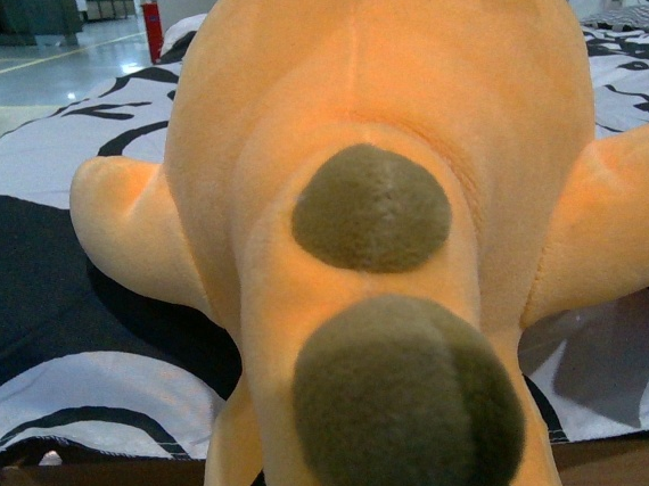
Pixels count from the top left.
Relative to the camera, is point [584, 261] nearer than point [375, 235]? no
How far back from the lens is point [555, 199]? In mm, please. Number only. 108
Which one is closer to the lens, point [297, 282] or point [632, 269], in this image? point [297, 282]
